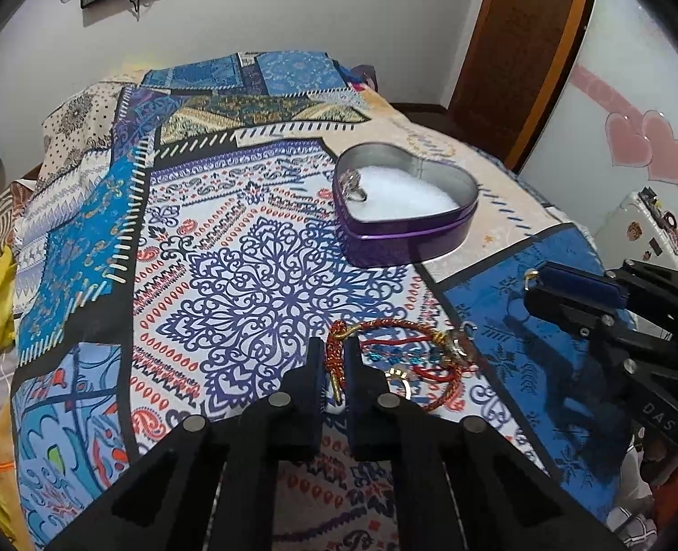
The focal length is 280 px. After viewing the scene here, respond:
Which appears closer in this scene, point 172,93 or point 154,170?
point 154,170

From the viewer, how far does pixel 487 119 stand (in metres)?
1.53

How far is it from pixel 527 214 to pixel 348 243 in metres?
0.17

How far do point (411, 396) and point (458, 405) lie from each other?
2.4cm

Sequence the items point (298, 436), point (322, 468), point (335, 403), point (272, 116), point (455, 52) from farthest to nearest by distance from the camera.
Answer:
point (455, 52) → point (272, 116) → point (335, 403) → point (322, 468) → point (298, 436)

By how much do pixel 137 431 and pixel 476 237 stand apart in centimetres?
22.4

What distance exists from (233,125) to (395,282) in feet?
0.74

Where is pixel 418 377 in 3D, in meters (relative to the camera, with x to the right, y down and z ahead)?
(0.039, 0.049, 0.126)

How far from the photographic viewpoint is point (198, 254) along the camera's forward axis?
0.16 metres

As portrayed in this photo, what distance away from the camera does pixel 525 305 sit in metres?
0.12

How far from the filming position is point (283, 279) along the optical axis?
15.7 cm

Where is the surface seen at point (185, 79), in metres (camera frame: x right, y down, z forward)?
(-0.374, -0.482, 0.477)

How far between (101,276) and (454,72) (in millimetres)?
2352

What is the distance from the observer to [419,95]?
5.611ft

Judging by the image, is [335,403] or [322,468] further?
[335,403]

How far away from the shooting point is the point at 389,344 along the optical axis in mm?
136

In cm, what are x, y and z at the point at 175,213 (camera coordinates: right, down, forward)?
(-12.3, -4.7, 18.0)

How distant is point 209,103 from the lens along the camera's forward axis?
0.837 ft

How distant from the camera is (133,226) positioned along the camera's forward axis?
157mm

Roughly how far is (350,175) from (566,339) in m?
0.18

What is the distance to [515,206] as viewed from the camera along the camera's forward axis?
20.2cm

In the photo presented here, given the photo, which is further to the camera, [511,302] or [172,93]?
[172,93]

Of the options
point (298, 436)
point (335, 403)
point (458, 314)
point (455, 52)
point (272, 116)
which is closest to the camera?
point (298, 436)
